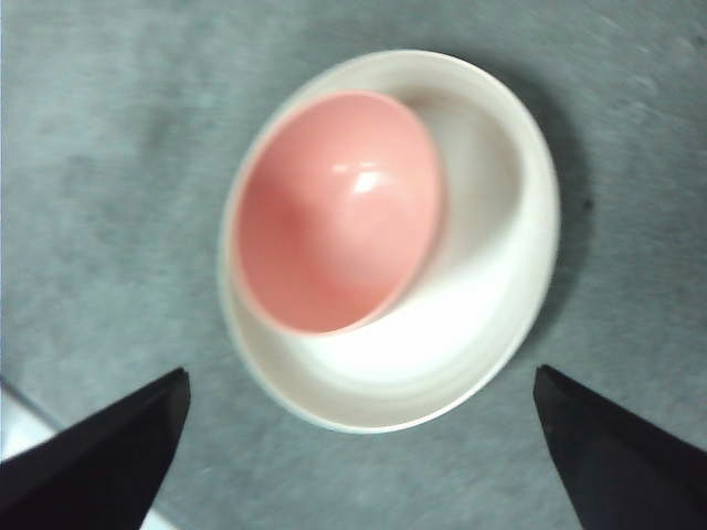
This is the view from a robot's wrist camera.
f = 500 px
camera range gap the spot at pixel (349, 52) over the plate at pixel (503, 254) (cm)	7.4
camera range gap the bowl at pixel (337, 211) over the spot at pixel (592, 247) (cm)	6.6
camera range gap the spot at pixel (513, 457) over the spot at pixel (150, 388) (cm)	12.5
